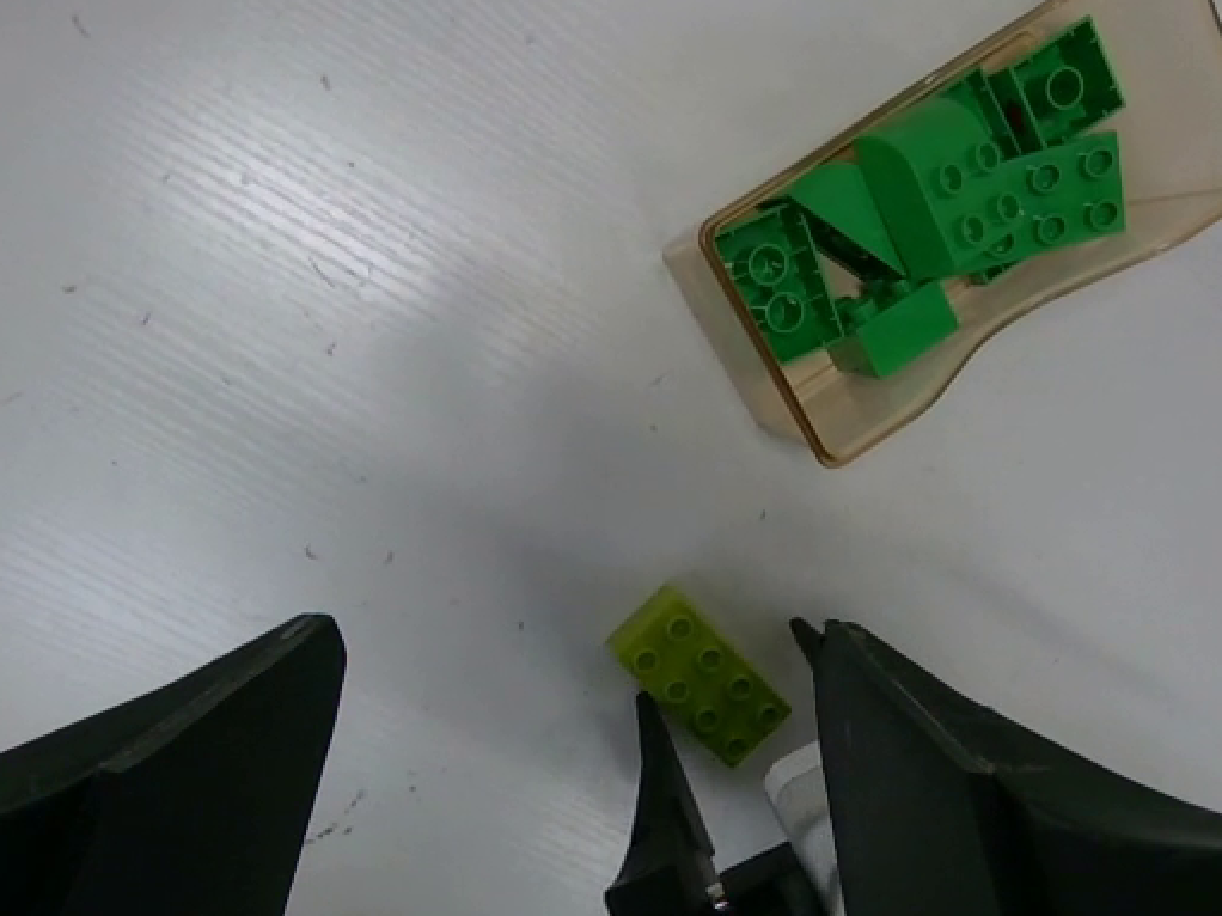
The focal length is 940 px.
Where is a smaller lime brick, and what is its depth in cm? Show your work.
Location: (682, 661)
Edges: (635, 612), (759, 742)
Apparent size = sqrt((759 - 635)**2 + (742 - 612)**2) = 180 px
True size ~ 6.6 cm
Distance from the camera = focal length * true size / apparent size = 940 * 6.6 / 180 = 34.5 cm
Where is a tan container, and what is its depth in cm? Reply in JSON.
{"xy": [1192, 144], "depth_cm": 31.8}
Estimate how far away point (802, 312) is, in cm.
30.1
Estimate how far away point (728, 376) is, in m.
0.326
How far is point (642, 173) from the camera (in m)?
0.307
